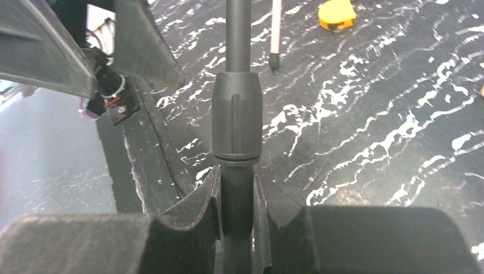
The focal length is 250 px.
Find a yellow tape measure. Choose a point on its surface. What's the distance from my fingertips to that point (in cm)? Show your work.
Where the fingertips would meet: pixel (239, 171), depth ≈ 14.9 cm
Yellow tape measure: pixel (337, 14), depth ≈ 43.4 cm
Ahead = object depth - fingertip depth = 43.4 - 14.9 = 28.5 cm
Right of the fingertips ≈ 16.9 cm
Down from the fingertips ≈ -24.0 cm
Distance = sqrt(ahead^2 + right^2 + down^2) = sqrt(28.5^2 + 16.9^2 + (-24.0)^2) = 40.9 cm
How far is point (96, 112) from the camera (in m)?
0.584
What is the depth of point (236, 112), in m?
0.107
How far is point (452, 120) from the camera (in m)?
0.321
